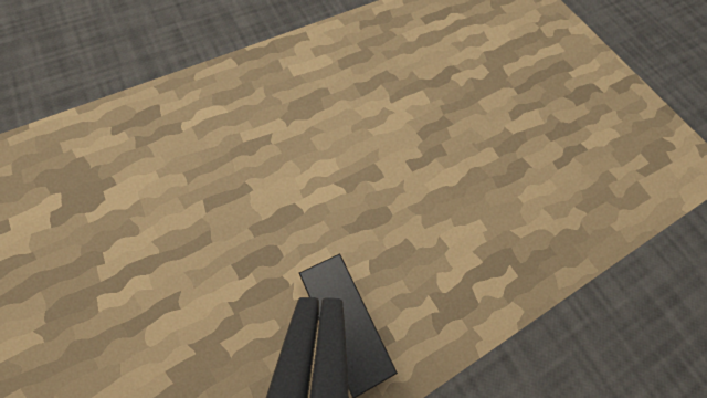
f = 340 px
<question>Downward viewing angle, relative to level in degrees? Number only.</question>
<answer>68</answer>
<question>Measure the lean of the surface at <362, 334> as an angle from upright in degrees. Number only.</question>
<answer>90</answer>
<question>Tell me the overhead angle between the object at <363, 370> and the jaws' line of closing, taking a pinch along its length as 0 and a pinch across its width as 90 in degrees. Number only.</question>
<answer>62</answer>
